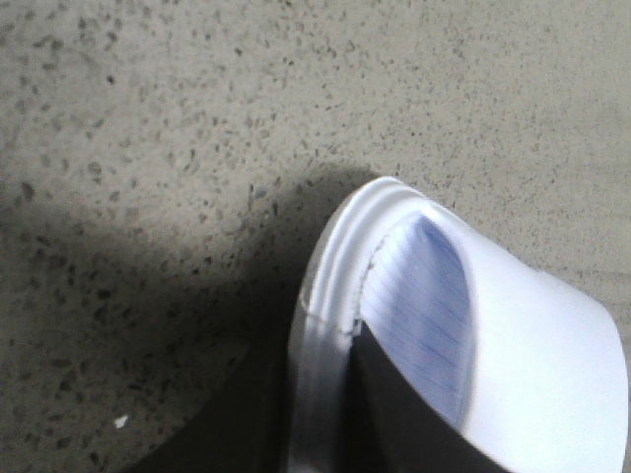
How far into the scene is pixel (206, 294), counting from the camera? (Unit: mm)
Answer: Roughly 122 mm
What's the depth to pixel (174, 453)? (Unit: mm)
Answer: Roughly 63 mm
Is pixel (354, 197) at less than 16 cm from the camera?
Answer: Yes
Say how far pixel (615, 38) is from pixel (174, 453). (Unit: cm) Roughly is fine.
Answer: Roughly 41 cm
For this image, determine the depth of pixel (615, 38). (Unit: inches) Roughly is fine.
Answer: Roughly 14 in
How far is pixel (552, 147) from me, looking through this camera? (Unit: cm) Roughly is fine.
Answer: Roughly 28 cm
